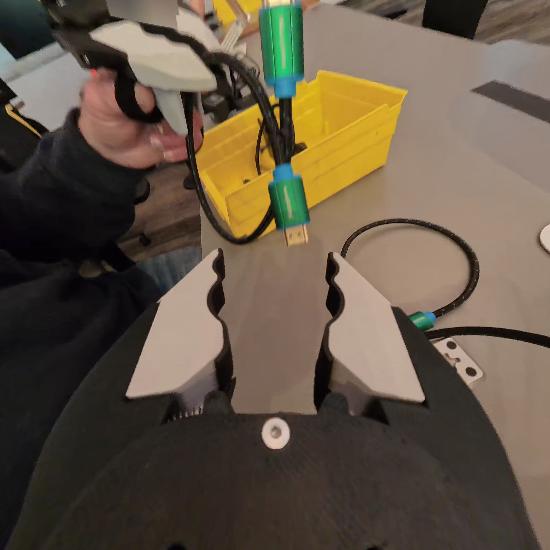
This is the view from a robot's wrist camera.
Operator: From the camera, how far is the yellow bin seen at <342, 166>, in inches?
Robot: ~13.6 inches
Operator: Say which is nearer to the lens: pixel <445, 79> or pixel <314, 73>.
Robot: pixel <445, 79>
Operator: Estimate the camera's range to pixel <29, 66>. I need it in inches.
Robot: ~117.4 inches
